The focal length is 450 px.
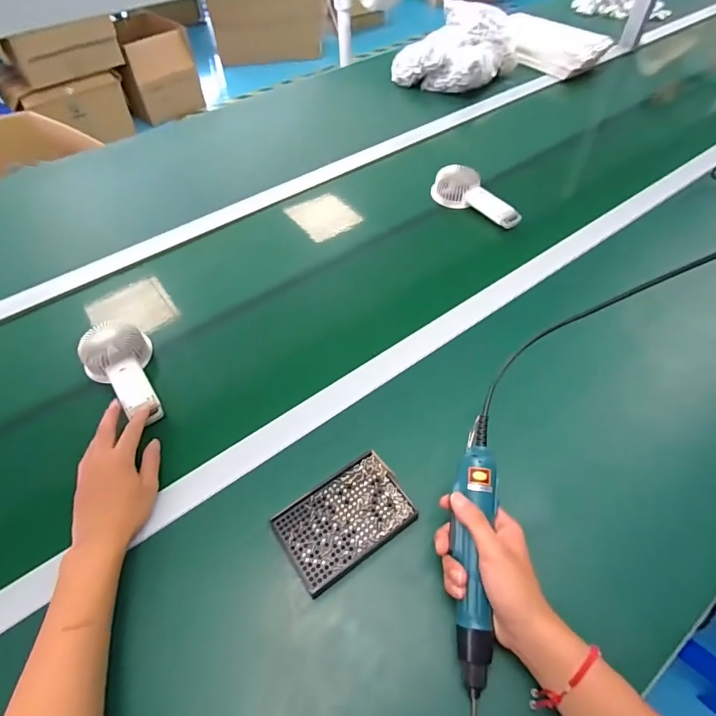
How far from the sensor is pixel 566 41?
1.106 metres

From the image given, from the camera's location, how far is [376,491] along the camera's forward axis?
19.64 inches

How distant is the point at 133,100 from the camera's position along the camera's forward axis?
7.128 feet

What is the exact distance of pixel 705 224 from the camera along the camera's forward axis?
76.7cm

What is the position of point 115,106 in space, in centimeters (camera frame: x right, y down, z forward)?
(-111.4, -115.7, 206.4)

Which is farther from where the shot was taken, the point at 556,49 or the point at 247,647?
the point at 556,49

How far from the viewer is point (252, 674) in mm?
422

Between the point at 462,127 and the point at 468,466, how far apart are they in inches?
36.85

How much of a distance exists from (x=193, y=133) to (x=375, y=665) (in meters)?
1.126

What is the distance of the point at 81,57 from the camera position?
1.849 m

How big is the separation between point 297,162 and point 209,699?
1146mm

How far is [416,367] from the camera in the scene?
2.006 ft

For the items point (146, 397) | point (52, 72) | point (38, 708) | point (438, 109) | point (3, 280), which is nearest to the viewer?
point (38, 708)

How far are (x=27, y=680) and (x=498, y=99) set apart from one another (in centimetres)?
129.9

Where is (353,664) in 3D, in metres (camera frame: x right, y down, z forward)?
(-0.005, 0.287, 0.422)

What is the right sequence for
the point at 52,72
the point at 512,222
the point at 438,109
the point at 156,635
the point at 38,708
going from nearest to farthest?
the point at 38,708 → the point at 156,635 → the point at 512,222 → the point at 438,109 → the point at 52,72

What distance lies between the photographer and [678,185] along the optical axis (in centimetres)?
80.7

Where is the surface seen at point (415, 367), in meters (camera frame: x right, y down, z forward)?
(0.078, 0.013, 0.612)

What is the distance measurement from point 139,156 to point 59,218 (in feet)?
0.816

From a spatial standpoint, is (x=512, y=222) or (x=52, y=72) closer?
(x=512, y=222)

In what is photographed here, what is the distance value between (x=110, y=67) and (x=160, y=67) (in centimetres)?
28.5

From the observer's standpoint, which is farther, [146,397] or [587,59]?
[587,59]

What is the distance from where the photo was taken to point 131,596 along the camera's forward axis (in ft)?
1.446
